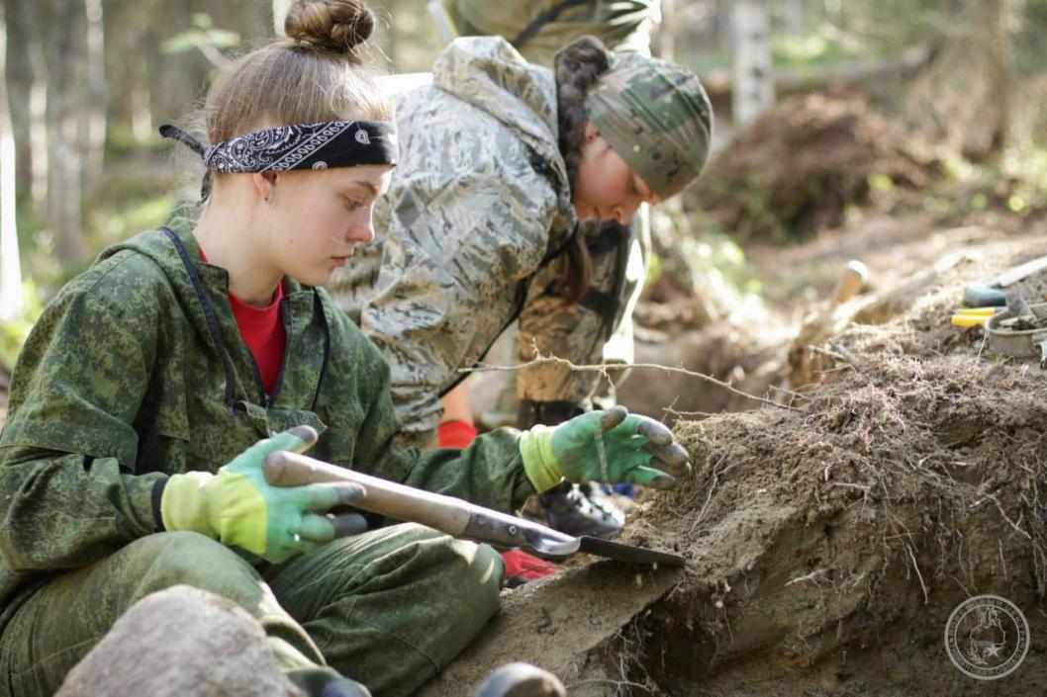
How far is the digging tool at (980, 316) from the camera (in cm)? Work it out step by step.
Edges: (954, 311), (1003, 309)
True size across the line of sight ≈ 14.3 cm
Apparent size = √((1003 - 954)² + (311 - 309)²) = 49 px
Focal length ≈ 1090 px
Distance from the camera = focal length · true size / apparent size = 1090 · 14.3 / 49 = 318.1 cm
